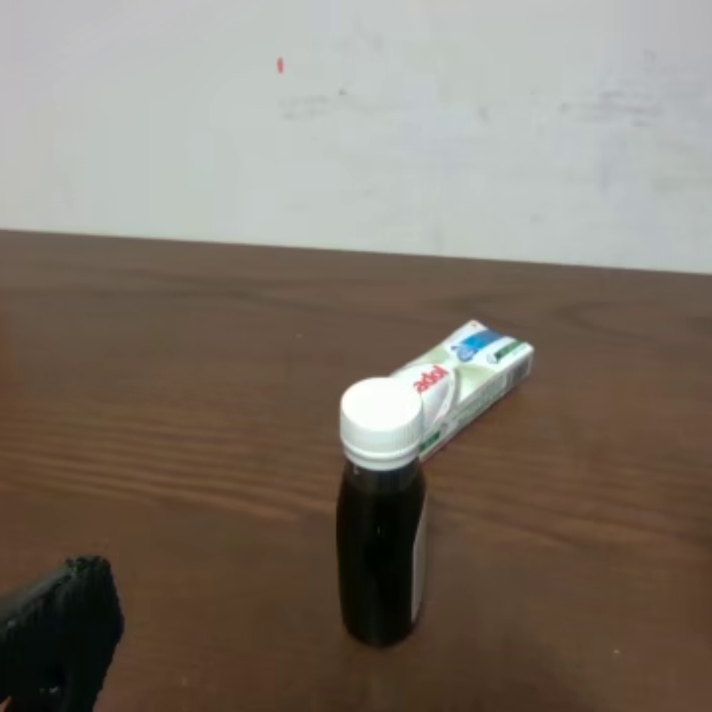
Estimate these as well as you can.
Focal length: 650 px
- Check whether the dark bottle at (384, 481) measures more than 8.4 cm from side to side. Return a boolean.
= false
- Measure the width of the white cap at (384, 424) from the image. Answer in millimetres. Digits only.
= 29
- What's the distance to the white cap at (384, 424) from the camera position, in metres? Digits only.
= 0.226
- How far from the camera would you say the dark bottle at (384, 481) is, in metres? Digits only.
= 0.234
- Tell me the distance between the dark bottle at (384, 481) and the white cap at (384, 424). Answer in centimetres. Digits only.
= 2.3
